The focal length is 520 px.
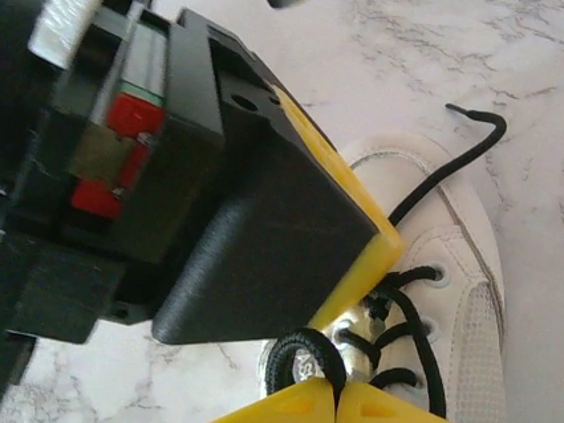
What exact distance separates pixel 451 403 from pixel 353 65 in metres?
0.211

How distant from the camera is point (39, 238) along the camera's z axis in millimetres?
81

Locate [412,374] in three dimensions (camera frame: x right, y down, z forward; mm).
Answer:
(35, 44, 138)

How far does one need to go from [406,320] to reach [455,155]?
0.395 ft

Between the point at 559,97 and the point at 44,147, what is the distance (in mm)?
233

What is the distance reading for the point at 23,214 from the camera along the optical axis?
0.080 m

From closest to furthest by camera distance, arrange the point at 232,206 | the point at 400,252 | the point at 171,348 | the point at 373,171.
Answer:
1. the point at 232,206
2. the point at 400,252
3. the point at 373,171
4. the point at 171,348

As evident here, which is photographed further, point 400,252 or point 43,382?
point 43,382

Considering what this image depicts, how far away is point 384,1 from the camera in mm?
316

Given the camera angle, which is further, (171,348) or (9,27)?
(171,348)

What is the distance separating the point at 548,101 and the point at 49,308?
0.232 m

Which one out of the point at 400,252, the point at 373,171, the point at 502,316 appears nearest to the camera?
the point at 400,252

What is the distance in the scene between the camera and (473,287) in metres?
0.152

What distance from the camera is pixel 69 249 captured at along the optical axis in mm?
83

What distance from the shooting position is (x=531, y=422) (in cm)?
17.4

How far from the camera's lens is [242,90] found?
0.113 metres

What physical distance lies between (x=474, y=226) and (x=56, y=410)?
8.19 inches

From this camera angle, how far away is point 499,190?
0.223 meters

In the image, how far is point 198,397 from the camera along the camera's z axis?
9.02 inches

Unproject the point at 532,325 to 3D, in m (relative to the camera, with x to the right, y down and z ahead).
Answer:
(0.095, 0.044, 0.190)

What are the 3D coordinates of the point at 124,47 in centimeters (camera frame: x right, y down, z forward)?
(-2.8, -2.9, 9.5)

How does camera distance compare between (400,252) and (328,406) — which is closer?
(328,406)
